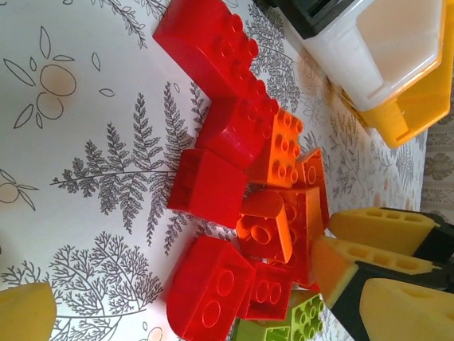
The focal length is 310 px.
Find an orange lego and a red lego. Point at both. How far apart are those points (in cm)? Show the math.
Orange lego: pixel (272, 168), depth ≈ 18.6 cm
Red lego: pixel (213, 276), depth ≈ 15.0 cm
Offset across the image ≈ 6.5 cm
Depth offset = 18.6 − 15.0 = 3.6 cm
Distance = √(offset across the image² + depth offset²) = √(6.5² + 3.6²) = 7.4 cm
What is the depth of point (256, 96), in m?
0.17
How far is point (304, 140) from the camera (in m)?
0.26
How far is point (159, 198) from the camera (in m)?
0.15
